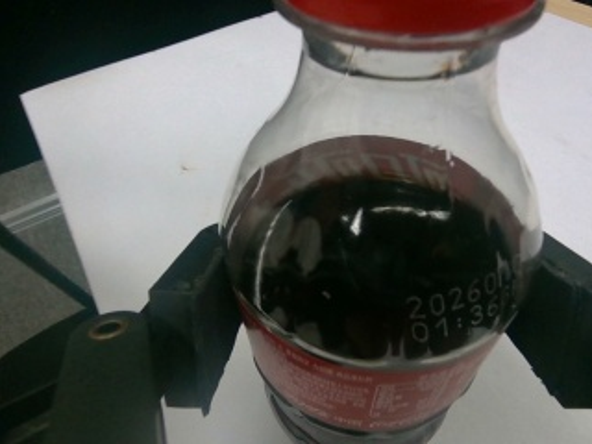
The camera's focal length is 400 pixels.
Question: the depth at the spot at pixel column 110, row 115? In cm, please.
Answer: About 36 centimetres from the camera.

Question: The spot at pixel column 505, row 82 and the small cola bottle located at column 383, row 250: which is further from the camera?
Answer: The spot at pixel column 505, row 82 lies farther out.

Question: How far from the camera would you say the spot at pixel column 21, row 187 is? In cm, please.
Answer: 123 centimetres from the camera.

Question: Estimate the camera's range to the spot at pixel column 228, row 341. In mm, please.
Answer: It's 82 millimetres away.

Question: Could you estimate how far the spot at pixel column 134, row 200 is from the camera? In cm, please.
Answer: 28 centimetres, roughly.

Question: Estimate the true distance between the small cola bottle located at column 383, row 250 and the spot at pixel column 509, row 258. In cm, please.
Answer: Looks like 2 centimetres.

